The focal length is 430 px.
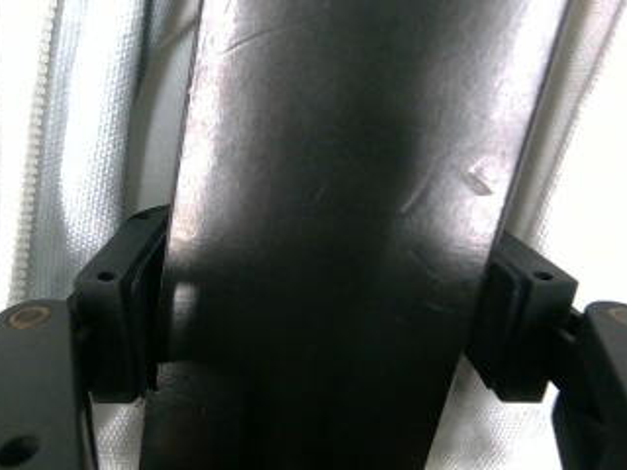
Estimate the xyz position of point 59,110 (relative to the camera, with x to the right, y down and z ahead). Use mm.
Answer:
(-53, -26, 84)

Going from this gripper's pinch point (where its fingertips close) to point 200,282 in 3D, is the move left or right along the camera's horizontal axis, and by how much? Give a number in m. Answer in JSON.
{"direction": "left", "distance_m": 0.018}

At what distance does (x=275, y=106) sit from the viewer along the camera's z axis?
6.1 cm

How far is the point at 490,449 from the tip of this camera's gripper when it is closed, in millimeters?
70

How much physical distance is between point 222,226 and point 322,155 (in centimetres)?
1.9

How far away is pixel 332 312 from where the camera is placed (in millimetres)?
68

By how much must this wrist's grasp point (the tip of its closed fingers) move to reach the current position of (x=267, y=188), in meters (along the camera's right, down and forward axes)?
(-0.007, -0.009, -0.048)

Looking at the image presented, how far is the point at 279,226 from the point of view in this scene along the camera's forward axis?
0.065m

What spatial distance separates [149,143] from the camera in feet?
0.320

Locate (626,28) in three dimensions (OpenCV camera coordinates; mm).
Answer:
(65, -43, 94)

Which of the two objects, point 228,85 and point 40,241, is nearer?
point 228,85

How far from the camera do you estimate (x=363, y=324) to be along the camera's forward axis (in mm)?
68

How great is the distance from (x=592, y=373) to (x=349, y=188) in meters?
0.042

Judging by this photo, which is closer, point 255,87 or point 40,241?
point 255,87

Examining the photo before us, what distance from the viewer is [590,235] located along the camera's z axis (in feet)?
0.334

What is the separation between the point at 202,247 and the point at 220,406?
0.095 feet

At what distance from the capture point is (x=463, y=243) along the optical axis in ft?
0.215

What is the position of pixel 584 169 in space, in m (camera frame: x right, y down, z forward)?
(0.060, -0.015, 0.099)

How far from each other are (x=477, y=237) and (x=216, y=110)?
0.043 m

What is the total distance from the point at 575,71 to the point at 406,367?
74 millimetres

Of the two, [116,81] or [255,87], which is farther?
[116,81]

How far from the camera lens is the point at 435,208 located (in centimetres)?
6.4

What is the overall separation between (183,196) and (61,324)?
26mm

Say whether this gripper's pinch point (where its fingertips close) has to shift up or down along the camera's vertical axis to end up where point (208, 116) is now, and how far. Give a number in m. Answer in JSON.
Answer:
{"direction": "up", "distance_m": 0.019}

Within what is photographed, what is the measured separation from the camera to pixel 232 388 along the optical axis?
0.072 meters
